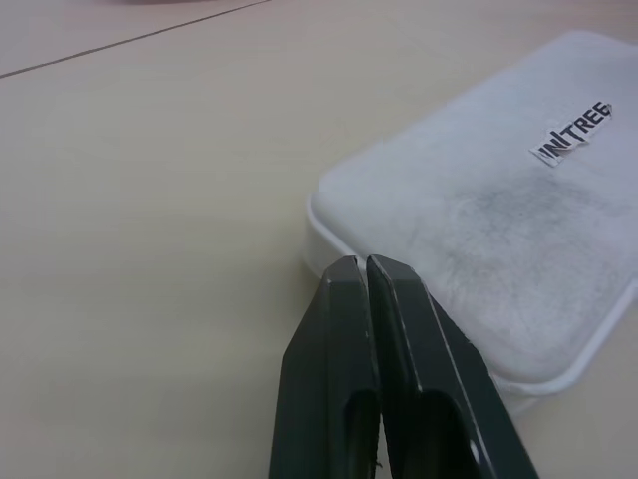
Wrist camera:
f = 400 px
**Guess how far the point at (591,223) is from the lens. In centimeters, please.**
That's 11.8 centimetres.

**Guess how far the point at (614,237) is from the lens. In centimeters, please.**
That's 11.5 centimetres.

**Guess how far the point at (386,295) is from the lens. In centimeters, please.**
That's 7.4 centimetres.

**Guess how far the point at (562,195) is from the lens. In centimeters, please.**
That's 12.4 centimetres.

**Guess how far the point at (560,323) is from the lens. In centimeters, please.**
That's 9.5 centimetres.

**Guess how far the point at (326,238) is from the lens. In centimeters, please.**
That's 11.3 centimetres.

